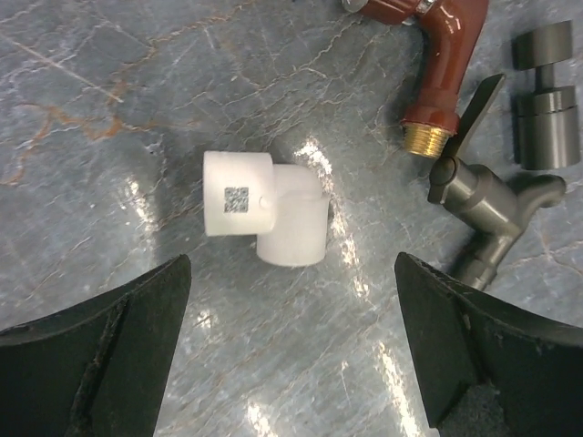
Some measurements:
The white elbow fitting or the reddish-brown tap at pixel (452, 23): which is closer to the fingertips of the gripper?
white elbow fitting
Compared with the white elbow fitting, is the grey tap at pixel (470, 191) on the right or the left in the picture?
right
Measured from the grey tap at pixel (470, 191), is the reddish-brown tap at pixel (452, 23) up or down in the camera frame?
up
